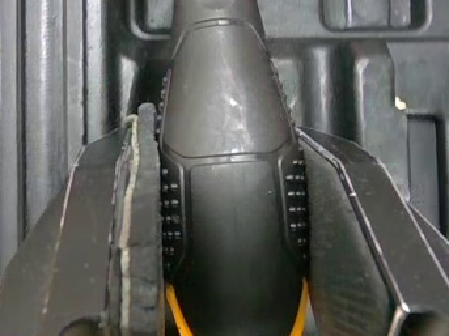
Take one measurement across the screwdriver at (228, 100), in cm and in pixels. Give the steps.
Physical span ≈ 2.0 cm
Opposite edges: (160, 103), (282, 98)
Apparent span = √((282 - 160)² + (103 - 98)²) = 122 px
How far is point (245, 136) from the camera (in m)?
0.079
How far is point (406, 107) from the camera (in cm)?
11.9
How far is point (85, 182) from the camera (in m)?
0.070
